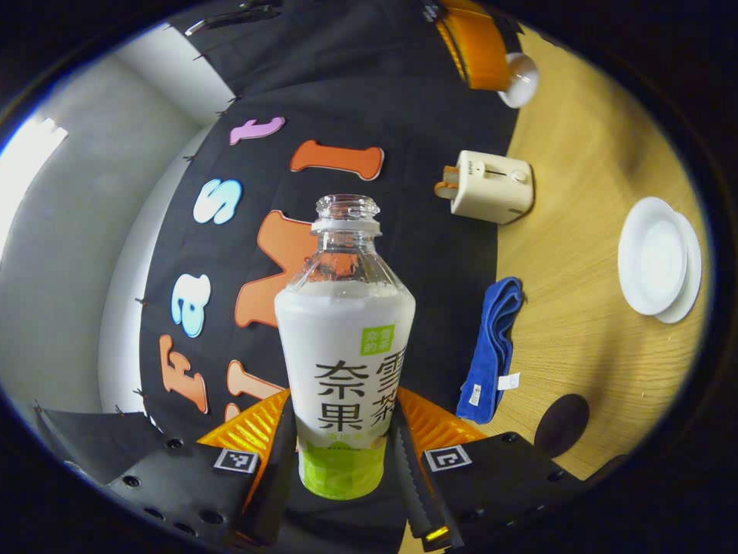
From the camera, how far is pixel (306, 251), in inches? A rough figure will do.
23 in
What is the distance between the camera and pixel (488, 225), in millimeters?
624 mm
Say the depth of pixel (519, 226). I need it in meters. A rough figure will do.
0.47 m
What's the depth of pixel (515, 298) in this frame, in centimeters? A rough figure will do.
40 cm
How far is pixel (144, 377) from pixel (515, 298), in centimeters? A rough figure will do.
139 cm
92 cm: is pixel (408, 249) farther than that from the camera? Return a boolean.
false
